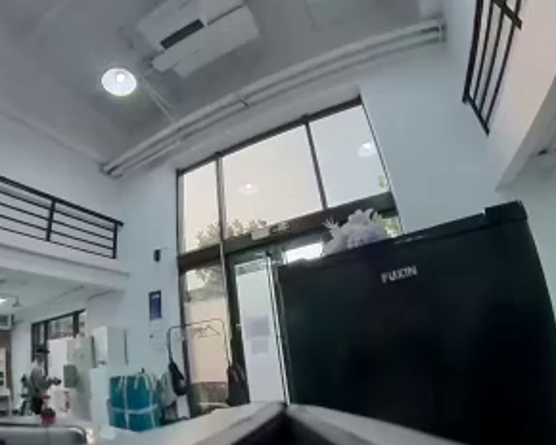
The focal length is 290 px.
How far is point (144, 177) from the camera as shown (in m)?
5.39

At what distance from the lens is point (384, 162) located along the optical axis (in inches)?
143.68

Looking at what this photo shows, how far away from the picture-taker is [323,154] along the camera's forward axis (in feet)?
14.14

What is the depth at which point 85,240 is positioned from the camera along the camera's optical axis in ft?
14.32

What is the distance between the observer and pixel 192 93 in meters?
5.22

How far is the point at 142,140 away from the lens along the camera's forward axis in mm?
4956

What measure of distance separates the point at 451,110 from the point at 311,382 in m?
4.17

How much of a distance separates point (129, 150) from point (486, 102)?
558.5 centimetres

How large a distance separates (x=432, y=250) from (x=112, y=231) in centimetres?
564.2

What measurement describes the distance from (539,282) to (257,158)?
4.68 meters

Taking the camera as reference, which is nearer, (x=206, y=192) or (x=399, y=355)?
(x=399, y=355)

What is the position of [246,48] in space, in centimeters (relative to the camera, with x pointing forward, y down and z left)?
(458.4, -292.4, 54.1)

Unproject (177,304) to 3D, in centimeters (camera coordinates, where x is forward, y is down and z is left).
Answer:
(426.2, 124.2, 158.3)

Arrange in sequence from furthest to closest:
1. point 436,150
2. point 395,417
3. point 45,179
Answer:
point 45,179, point 436,150, point 395,417

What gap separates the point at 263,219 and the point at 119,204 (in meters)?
3.08

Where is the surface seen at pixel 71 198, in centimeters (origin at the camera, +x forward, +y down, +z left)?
(436.9, -48.6, 346.8)

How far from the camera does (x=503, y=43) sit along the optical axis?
211.9cm

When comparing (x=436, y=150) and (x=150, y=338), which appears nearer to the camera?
(x=436, y=150)

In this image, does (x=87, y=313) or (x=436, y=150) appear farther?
(x=87, y=313)

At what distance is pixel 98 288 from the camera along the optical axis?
14.342 ft

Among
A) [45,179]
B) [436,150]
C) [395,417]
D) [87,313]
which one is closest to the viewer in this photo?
[395,417]

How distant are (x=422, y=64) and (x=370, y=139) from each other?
1434 millimetres

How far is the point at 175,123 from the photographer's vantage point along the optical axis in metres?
4.78
